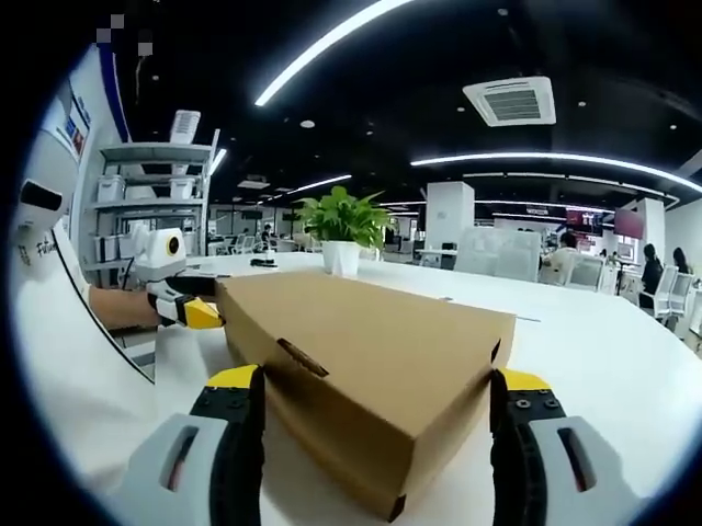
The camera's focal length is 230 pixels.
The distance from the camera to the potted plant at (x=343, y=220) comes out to 80.9cm.
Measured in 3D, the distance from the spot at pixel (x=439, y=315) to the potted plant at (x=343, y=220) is 69.9cm.
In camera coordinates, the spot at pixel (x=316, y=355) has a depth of 9.7cm.
